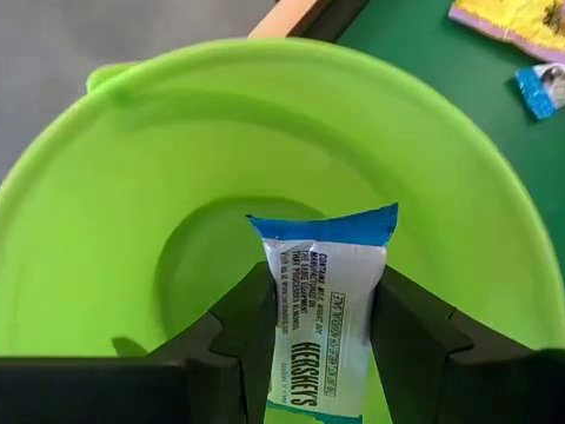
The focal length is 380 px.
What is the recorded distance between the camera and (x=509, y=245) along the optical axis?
10.5 cm

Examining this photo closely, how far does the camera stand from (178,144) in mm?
135

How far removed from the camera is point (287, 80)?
114 mm

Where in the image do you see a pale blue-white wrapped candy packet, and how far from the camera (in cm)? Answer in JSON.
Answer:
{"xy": [323, 309], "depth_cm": 9.5}

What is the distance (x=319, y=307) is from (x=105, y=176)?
76mm

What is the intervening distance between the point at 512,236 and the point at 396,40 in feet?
0.57

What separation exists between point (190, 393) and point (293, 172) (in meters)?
0.14

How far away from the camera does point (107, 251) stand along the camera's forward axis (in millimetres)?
137

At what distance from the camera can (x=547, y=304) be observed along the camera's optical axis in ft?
0.31

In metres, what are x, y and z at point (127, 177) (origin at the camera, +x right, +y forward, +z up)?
(-0.052, 0.128, 0.012)

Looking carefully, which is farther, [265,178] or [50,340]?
[265,178]

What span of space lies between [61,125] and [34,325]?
5.3 cm

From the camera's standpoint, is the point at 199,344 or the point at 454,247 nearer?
the point at 199,344

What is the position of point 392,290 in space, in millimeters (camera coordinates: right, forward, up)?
(25, 84, -17)

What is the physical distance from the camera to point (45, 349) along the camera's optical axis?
10.4 centimetres

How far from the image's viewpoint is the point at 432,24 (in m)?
0.24

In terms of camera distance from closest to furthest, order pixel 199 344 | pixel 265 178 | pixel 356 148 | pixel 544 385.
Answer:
1. pixel 544 385
2. pixel 199 344
3. pixel 356 148
4. pixel 265 178

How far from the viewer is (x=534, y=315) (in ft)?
0.33
